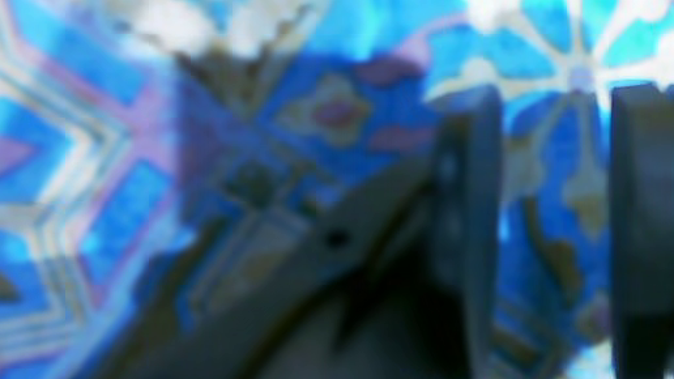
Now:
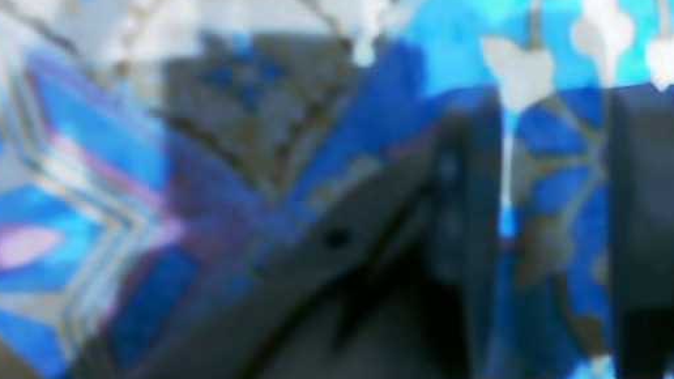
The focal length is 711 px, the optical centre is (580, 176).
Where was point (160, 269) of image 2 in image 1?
[130, 184]
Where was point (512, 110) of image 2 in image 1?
[480, 31]
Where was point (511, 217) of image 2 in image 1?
hidden
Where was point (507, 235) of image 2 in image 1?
hidden
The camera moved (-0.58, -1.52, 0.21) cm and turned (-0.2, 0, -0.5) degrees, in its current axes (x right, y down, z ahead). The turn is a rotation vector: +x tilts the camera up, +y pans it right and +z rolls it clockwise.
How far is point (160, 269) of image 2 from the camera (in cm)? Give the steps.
Match in image 1: (130, 184)
Lens distortion: small
Corrected for the turn = (130, 184) rotated by (0.2, 0, 0.5) degrees = (130, 178)
Disparity in y = 178 − 269 = -91 px
Pixels from centre = 178 − 176 = 2 px
Depth = (focal length × move down − pixels from centre × move ahead) ÷ disparity = (711 × (-1.52) − 2 × 0.21) ÷ (-91) = (-1080.72 − 0.42) ÷ (-91) = -1081.14 ÷ (-91) = 11.9 cm
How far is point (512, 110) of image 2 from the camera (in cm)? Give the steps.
Match in image 1: (480, 31)
Lens distortion: small
Corrected for the turn = (480, 31) rotated by (0.2, 0, 0.5) degrees = (481, 28)
Disparity in y = 28 − 110 = -82 px
Pixels from centre = 28 − 176 = -148 px
Depth = (focal length × move down − pixels from centre × move ahead) ÷ disparity = (711 × (-1.52) − (-148) × 0.21) ÷ (-82) = (-1080.72 − (-31.08)) ÷ (-82) = -1049.64 ÷ (-82) = 12.8 cm
